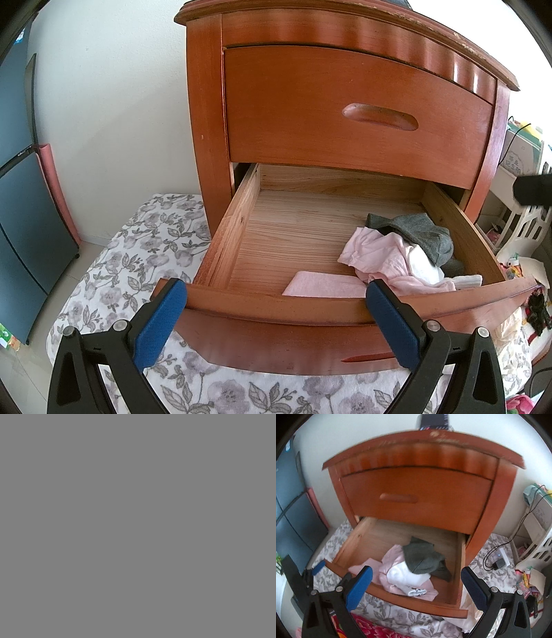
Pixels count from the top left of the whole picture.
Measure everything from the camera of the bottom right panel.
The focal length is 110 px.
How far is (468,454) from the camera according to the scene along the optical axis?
120mm

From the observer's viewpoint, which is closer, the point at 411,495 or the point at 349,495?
the point at 411,495

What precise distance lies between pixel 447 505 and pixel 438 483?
0.051 metres

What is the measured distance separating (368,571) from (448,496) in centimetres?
18.9

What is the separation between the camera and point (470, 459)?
4.95 inches

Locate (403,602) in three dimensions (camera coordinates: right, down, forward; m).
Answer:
(-0.022, 0.116, 0.155)

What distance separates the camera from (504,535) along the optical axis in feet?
1.934

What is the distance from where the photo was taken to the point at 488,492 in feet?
0.515

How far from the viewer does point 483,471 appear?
0.132 m

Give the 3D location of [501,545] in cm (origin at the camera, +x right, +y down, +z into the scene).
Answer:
(55.8, 6.5, 52.1)

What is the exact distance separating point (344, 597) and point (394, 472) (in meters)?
0.217

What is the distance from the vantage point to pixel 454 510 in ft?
0.705

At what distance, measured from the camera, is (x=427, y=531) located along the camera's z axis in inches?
15.50

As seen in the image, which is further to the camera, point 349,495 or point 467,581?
point 349,495

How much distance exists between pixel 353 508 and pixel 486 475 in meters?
0.372

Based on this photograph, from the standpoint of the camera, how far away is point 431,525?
266mm

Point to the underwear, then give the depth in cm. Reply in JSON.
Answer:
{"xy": [414, 565], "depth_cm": 24.1}

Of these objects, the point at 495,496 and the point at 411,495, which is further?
the point at 411,495
